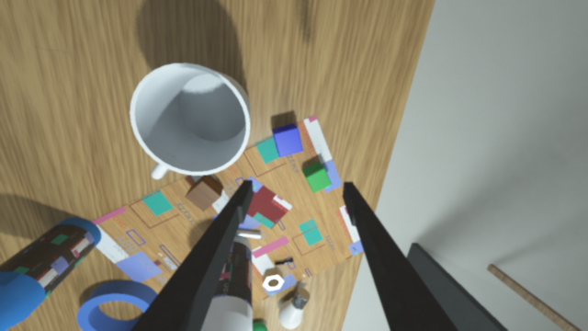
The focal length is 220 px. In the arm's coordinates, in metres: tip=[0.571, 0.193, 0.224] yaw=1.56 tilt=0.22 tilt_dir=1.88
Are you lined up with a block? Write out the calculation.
Block: at (287, 140)
Going straight down, the gripper lands at: (276, 140)
Offset right in the picture: about 0.013 m
Offset up in the picture: about 0.000 m
Picture right, in the arm's axes = (cos(yaw), sin(yaw)) = (cos(1.56), sin(1.56)) = (0.011, 1.000)
Picture up, in the arm's axes = (-sin(yaw), cos(yaw)) = (-1.000, 0.011)
Move = offset right * picture right + offset up * picture up = 0.013 * (0.011, 1.000) + 0.000 * (-1.000, 0.011) = (0.000, 0.013) m
New position = tip + move = (0.571, 0.193) + (0.000, 0.013) = (0.571, 0.206) m
Distance to move = sqrt(0.000^2 + 0.013^2) = 0.013 m
Lined up (within 0.02 m)? 0.013 < 0.02, so yes
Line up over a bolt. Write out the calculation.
Bolt: at (285, 262)
Going straight down, the gripper lands at: (276, 140)
Offset right in the picture: about 0.012 m
Offset up in the picture: about -0.225 m
Picture right, in the arm's axes = (cos(yaw), sin(yaw)) = (cos(1.56), sin(1.56)) = (0.011, 1.000)
Picture up, in the arm's axes = (-sin(yaw), cos(yaw)) = (-1.000, 0.011)
Move = offset right * picture right + offset up * picture up = 0.012 * (0.011, 1.000) + (-0.225) * (-1.000, 0.011) = (0.225, 0.010) m
New position = tip + move = (0.571, 0.193) + (0.225, 0.010) = (0.796, 0.203) m
Distance to move = sqrt(0.225^2 + 0.010^2) = 0.225 m
Lined up to begin with (within 0.02 m)? 0.225 >= 0.02, so no
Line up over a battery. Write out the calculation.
Battery: at (248, 233)
Going straight down, the gripper lands at: (276, 140)
Offset right in the picture: about -0.046 m
Offset up in the picture: about -0.155 m
Picture right, in the arm's axes = (cos(yaw), sin(yaw)) = (cos(1.56), sin(1.56)) = (0.011, 1.000)
Picture up, in the arm's axes = (-sin(yaw), cos(yaw)) = (-1.000, 0.011)
Move = offset right * picture right + offset up * picture up = -0.046 * (0.011, 1.000) + (-0.155) * (-1.000, 0.011) = (0.154, -0.048) m
New position = tip + move = (0.571, 0.193) + (0.154, -0.048) = (0.725, 0.145) m
Distance to move = sqrt(0.154^2 + (-0.048)^2) = 0.161 m
Lined up to begin with (within 0.02 m)? 0.161 >= 0.02, so no
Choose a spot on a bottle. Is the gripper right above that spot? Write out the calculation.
Bottle: at (233, 291)
Going straight down, the gripper lands at: (276, 140)
Offset right in the picture: about -0.062 m
Offset up in the picture: about -0.163 m
Picture right, in the arm's axes = (cos(yaw), sin(yaw)) = (cos(1.56), sin(1.56)) = (0.011, 1.000)
Picture up, in the arm's axes = (-sin(yaw), cos(yaw)) = (-1.000, 0.011)
Move = offset right * picture right + offset up * picture up = -0.062 * (0.011, 1.000) + (-0.163) * (-1.000, 0.011) = (0.162, -0.064) m
New position = tip + move = (0.571, 0.193) + (0.162, -0.064) = (0.733, 0.129) m
Distance to move = sqrt(0.162^2 + (-0.064)^2) = 0.174 m
Lined up (within 0.02 m)? 0.174 >= 0.02, so no
